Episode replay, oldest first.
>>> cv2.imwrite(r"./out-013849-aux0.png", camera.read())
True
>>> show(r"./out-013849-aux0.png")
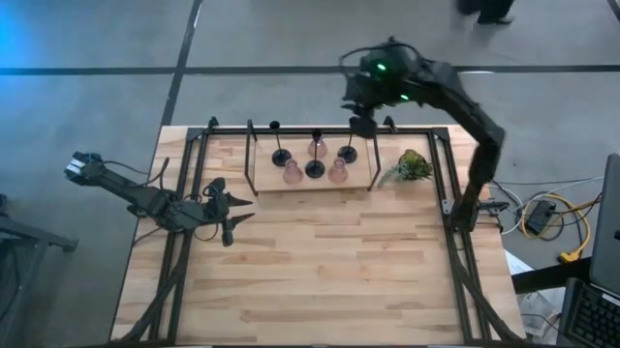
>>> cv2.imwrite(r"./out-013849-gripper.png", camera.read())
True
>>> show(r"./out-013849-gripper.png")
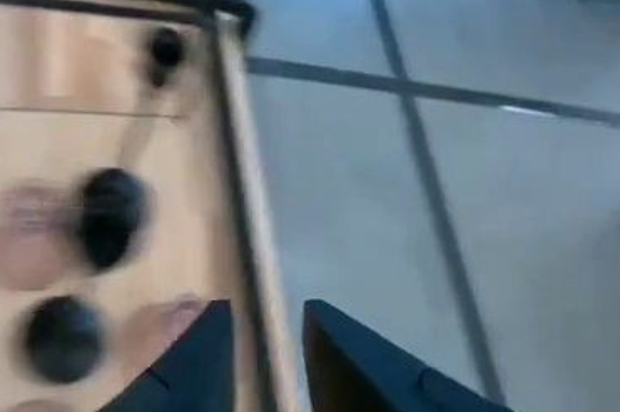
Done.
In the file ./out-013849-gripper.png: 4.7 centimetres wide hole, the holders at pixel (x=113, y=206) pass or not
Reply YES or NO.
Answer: NO
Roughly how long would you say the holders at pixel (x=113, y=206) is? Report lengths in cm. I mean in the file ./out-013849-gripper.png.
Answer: roughly 9.0 centimetres
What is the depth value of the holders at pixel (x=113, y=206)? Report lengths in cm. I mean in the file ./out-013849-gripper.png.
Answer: roughly 45.4 centimetres
